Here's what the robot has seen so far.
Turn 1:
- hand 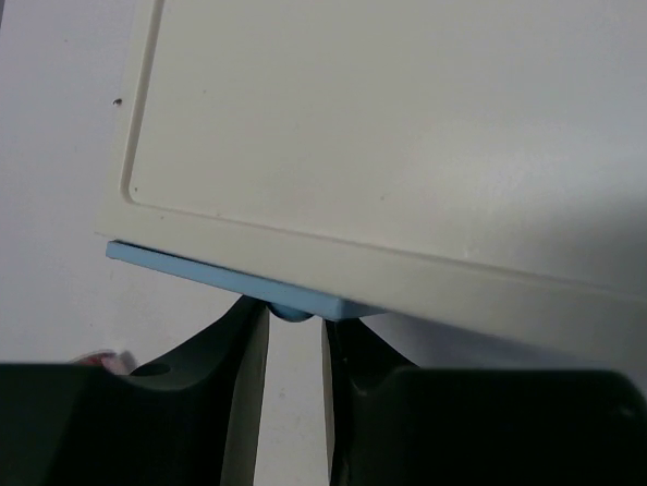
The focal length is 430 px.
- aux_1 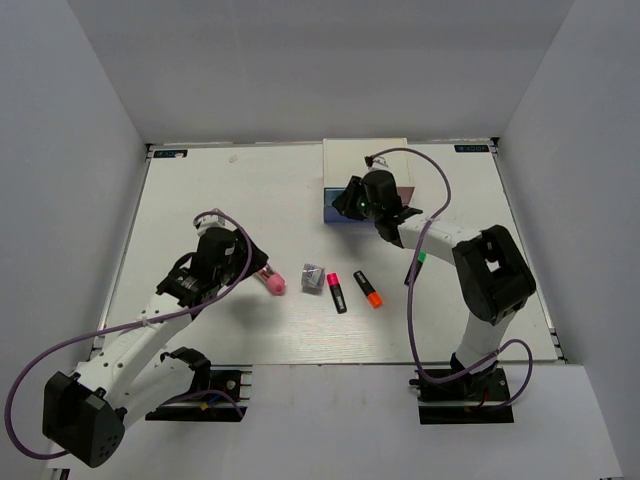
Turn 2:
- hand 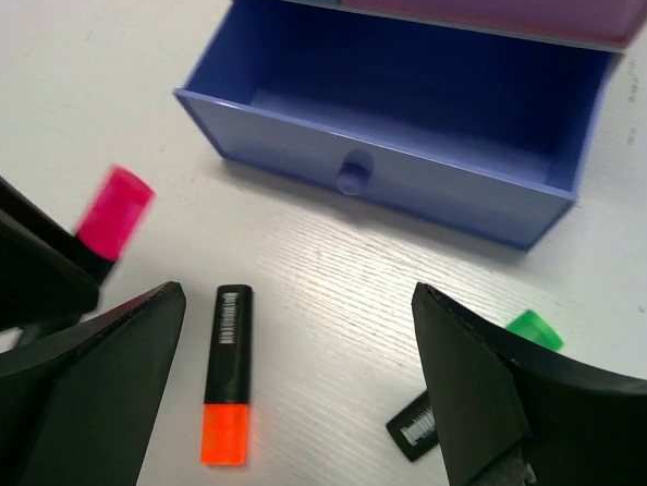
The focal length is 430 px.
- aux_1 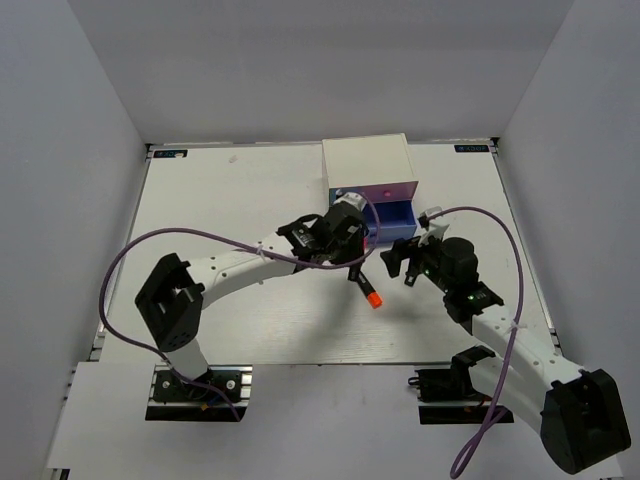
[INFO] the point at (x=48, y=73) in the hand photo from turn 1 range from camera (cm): 46.2
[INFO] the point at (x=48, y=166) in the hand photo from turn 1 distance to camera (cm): 44.2
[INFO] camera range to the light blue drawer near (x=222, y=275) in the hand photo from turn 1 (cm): 9.0
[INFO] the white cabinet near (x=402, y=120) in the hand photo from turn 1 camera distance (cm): 7.0
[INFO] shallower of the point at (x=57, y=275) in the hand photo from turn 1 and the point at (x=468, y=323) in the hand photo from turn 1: point at (x=468, y=323) in the hand photo from turn 1
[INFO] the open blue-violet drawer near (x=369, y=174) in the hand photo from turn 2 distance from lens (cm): 25.2
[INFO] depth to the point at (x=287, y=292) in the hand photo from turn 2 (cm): 27.8
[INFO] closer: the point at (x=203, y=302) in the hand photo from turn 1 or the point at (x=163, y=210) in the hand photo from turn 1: point at (x=163, y=210) in the hand photo from turn 1
